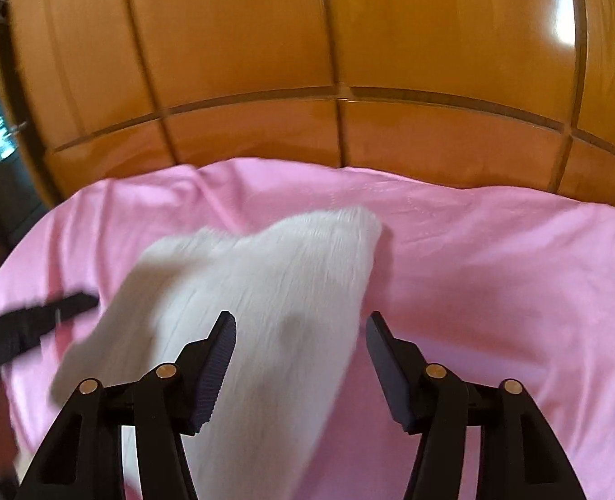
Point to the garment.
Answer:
(265, 300)

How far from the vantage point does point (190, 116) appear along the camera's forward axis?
46.1 centimetres

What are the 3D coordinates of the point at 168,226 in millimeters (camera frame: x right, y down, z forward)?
(-239, -41, 441)

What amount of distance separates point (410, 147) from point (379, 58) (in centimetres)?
14.6

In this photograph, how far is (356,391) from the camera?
8.48 inches

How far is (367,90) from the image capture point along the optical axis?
35.7cm

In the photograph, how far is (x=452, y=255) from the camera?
314mm

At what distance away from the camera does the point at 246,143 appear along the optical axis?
47.8cm

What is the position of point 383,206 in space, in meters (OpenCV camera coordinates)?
(0.111, -0.063, 0.400)

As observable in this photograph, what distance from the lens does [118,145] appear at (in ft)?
1.791

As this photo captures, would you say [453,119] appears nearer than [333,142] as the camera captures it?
Yes

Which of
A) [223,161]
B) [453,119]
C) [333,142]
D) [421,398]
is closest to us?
[421,398]

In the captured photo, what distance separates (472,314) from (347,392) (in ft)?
0.496

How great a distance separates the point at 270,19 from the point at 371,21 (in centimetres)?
14.6

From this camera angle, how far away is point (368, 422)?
194 millimetres

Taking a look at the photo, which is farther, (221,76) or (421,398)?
(221,76)

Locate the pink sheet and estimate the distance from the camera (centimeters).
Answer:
(504, 286), 26.5 centimeters

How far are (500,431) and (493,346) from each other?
21.6 cm

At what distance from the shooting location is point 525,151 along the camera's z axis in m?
0.322
